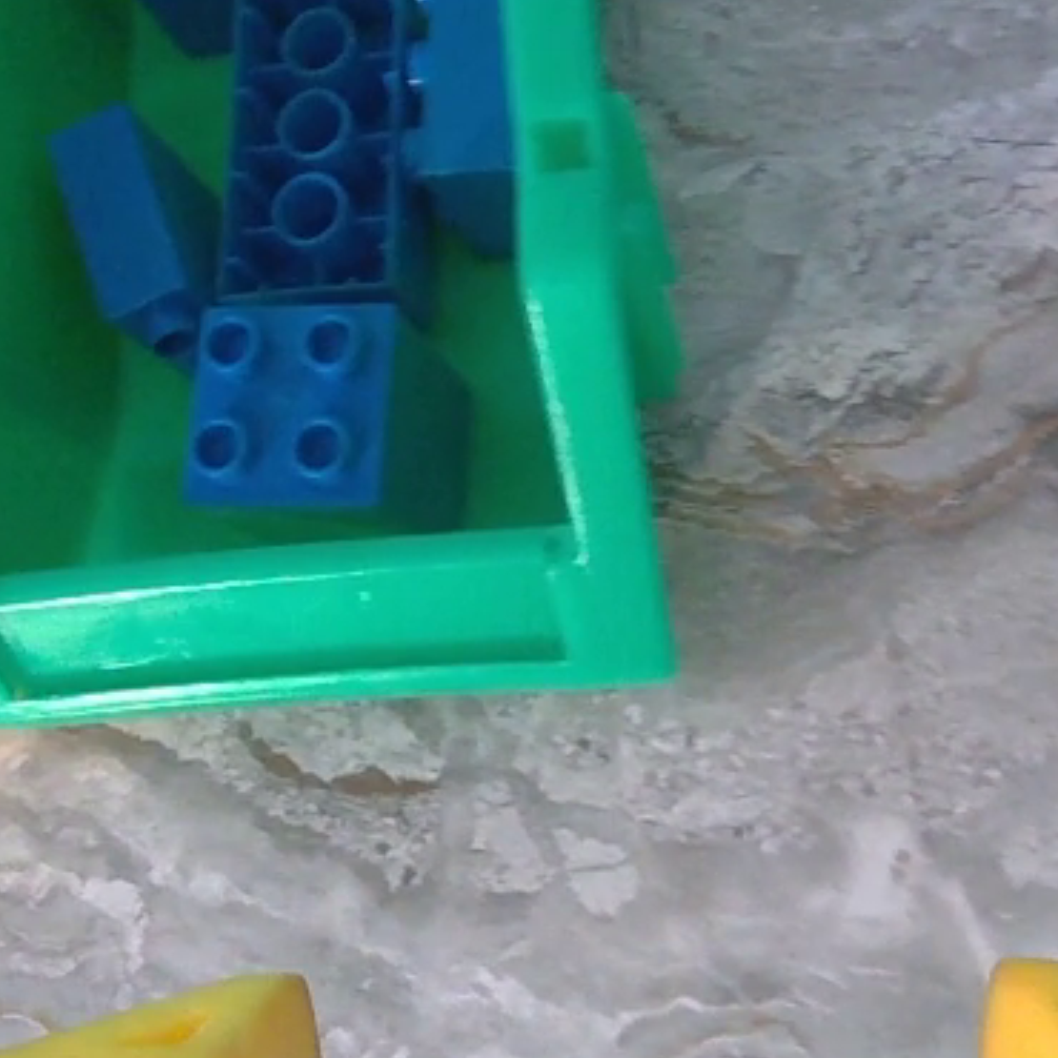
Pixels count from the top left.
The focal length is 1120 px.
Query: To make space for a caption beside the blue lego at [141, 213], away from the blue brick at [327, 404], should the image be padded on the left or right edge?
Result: left
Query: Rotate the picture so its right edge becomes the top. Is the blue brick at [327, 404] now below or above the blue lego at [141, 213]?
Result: above
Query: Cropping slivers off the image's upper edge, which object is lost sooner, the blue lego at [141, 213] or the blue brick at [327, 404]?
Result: the blue lego
